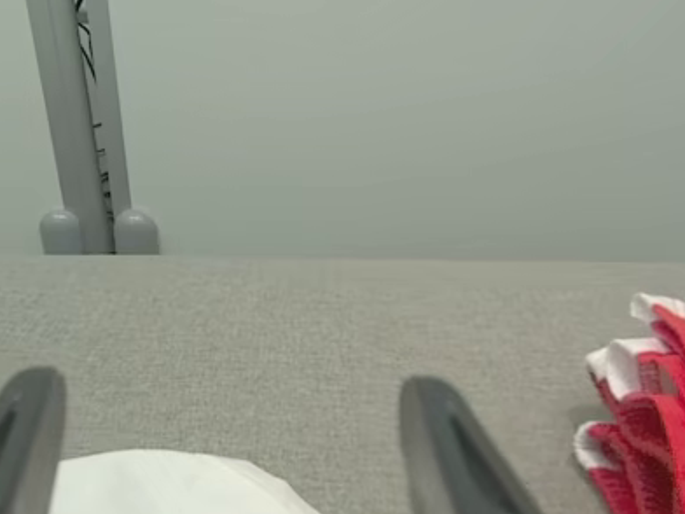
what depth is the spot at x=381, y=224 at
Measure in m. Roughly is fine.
0.77 m.

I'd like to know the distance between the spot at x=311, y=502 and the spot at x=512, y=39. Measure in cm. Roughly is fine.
49 cm.

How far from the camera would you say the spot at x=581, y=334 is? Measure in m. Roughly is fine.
0.41 m.

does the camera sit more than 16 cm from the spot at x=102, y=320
Yes.

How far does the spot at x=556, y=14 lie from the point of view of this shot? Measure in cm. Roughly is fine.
68 cm.

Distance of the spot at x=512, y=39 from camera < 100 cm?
Yes.

